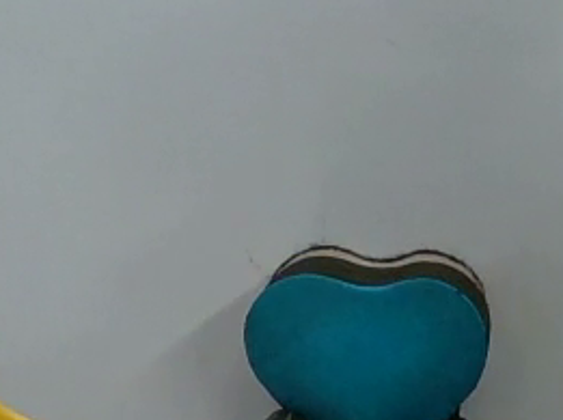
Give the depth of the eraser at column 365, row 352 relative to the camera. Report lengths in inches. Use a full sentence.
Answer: From the viewpoint of this photo, the eraser at column 365, row 352 is 4.8 inches away.
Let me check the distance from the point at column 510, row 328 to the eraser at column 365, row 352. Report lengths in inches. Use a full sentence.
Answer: The distance separating the point at column 510, row 328 and the eraser at column 365, row 352 is roughly 2.2 inches.
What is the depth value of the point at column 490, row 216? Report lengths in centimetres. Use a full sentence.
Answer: From the viewpoint of this photo, the point at column 490, row 216 is 17.0 centimetres away.
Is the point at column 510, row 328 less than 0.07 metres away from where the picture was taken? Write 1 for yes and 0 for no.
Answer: 0
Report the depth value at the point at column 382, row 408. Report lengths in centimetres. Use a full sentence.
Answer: The point at column 382, row 408 appears at a camera distance of 12.2 centimetres.
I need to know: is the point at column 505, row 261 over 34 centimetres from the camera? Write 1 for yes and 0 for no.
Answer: 0
